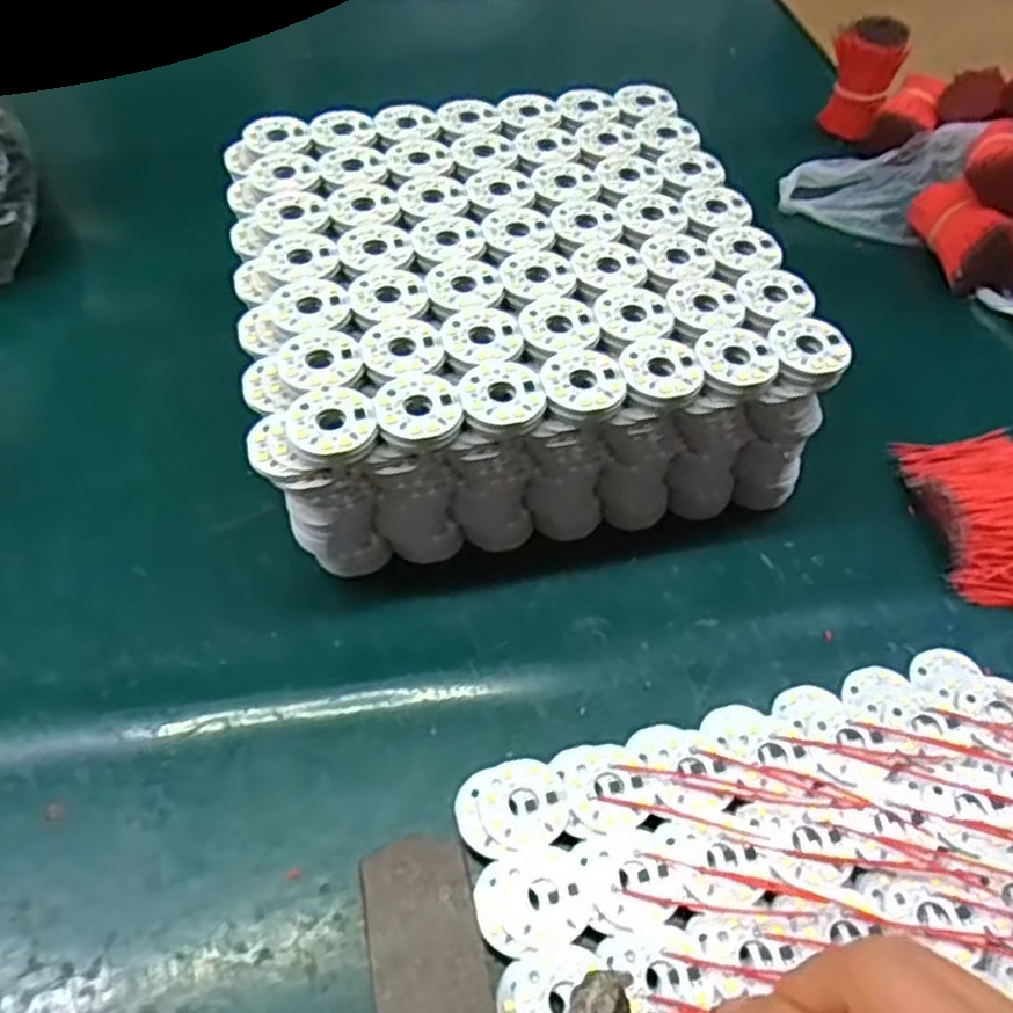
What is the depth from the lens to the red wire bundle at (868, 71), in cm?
56.7
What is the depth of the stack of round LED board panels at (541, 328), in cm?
40.6
